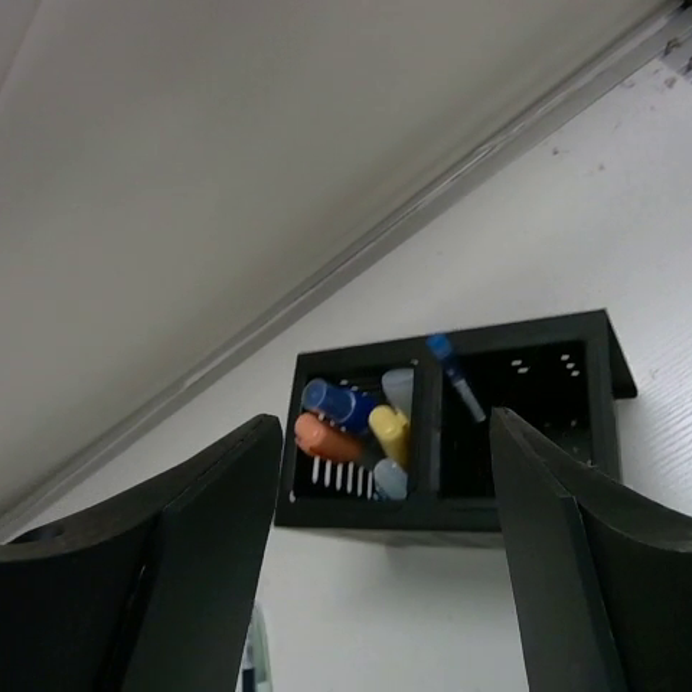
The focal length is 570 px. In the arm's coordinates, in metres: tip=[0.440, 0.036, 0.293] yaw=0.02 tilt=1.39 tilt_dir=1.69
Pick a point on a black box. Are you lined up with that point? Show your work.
Black box: at (597, 361)
Going straight down, the gripper lands at: (599, 553)
Gap right in the image ≈ 0.037 m
Gap up in the image ≈ 0.068 m
Image right, in the arm's axes = (cos(yaw), sin(yaw)) = (cos(0.02), sin(0.02)) = (1.000, 0.020)
Image up, in the arm's axes = (-sin(yaw), cos(yaw)) = (-0.020, 1.000)
Move = gap right * image right + gap up * image up = 0.037 * (1.000, 0.020) + 0.068 * (-0.020, 1.000) = (0.036, 0.069) m
Target = tip + move = (0.440, 0.036) + (0.036, 0.069) = (0.476, 0.105) m
Distance to move = sqrt(0.036^2 + 0.069^2) = 0.078 m
Lined up (within 0.02 m)? 0.078 >= 0.02, so no
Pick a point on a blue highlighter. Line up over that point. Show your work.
Blue highlighter: at (338, 401)
Going straight down, the gripper lands at: (599, 553)
Gap right in the image ≈ -0.098 m
Gap up in the image ≈ 0.068 m
Image right, in the arm's axes = (cos(yaw), sin(yaw)) = (cos(0.02), sin(0.02)) = (1.000, 0.020)
Image up, in the arm's axes = (-sin(yaw), cos(yaw)) = (-0.020, 1.000)
Move = gap right * image right + gap up * image up = -0.098 * (1.000, 0.020) + 0.068 * (-0.020, 1.000) = (-0.099, 0.066) m
Target = tip + move = (0.440, 0.036) + (-0.099, 0.066) = (0.341, 0.102) m
Distance to move = sqrt((-0.099)^2 + 0.066^2) = 0.119 m
Lined up before moving (within 0.02 m)? 0.119 >= 0.02, so no
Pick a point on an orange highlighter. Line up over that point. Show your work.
Orange highlighter: at (327, 437)
Going straight down, the gripper lands at: (599, 553)
Gap right in the image ≈ -0.111 m
Gap up in the image ≈ 0.053 m
Image right, in the arm's axes = (cos(yaw), sin(yaw)) = (cos(0.02), sin(0.02)) = (1.000, 0.020)
Image up, in the arm's axes = (-sin(yaw), cos(yaw)) = (-0.020, 1.000)
Move = gap right * image right + gap up * image up = -0.111 * (1.000, 0.020) + 0.053 * (-0.020, 1.000) = (-0.112, 0.051) m
Target = tip + move = (0.440, 0.036) + (-0.112, 0.051) = (0.328, 0.087) m
Distance to move = sqrt((-0.112)^2 + 0.051^2) = 0.123 m
Lined up before moving (within 0.02 m)? 0.123 >= 0.02, so no
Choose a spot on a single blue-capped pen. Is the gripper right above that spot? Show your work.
Single blue-capped pen: at (453, 378)
Going straight down, the gripper lands at: (599, 553)
Gap right in the image ≈ -0.037 m
Gap up in the image ≈ 0.076 m
Image right, in the arm's axes = (cos(yaw), sin(yaw)) = (cos(0.02), sin(0.02)) = (1.000, 0.020)
Image up, in the arm's axes = (-sin(yaw), cos(yaw)) = (-0.020, 1.000)
Move = gap right * image right + gap up * image up = -0.037 * (1.000, 0.020) + 0.076 * (-0.020, 1.000) = (-0.039, 0.075) m
Target = tip + move = (0.440, 0.036) + (-0.039, 0.075) = (0.401, 0.111) m
Distance to move = sqrt((-0.039)^2 + 0.075^2) = 0.085 m
Lined up (within 0.02 m)? 0.085 >= 0.02, so no
